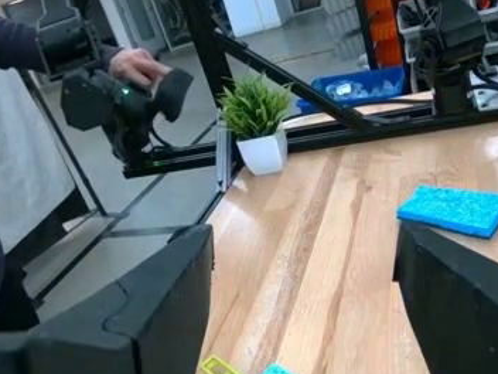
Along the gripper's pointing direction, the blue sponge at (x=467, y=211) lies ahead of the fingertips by 341 mm.
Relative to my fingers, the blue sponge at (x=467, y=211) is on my right.
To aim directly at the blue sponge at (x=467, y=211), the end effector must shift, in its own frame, down.
